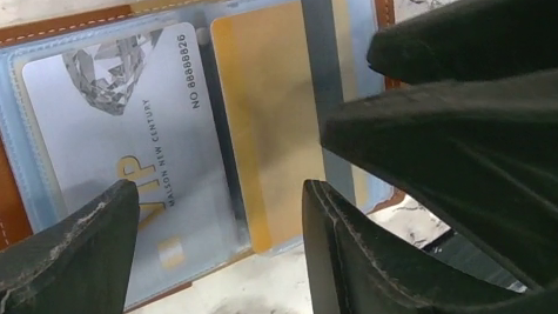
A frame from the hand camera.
Prompt: Would 'it's to the right of the pale VIP card located at (119, 91)' be a correct hint for locating the gold-yellow credit card located at (284, 57) in this photo?
Response: Yes

Prompt: Which direction, as seen by the camera, would carry the pale VIP card located at (119, 91) toward the gold-yellow credit card located at (284, 57) rather than away from it: right or left?
Response: Right

